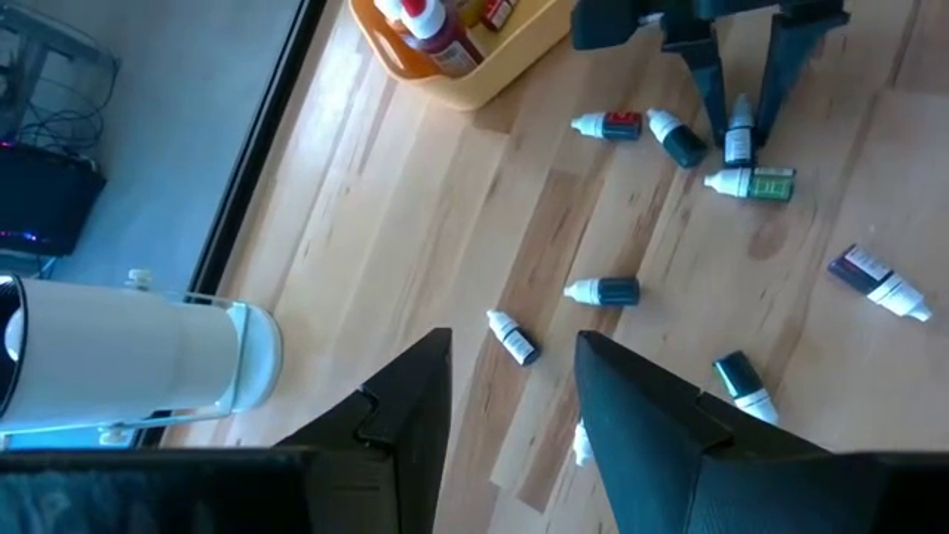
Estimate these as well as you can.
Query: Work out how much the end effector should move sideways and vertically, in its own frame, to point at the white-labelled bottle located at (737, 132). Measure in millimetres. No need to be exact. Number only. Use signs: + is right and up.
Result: 149, 35
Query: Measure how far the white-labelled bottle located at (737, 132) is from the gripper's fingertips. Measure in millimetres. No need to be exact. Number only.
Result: 259
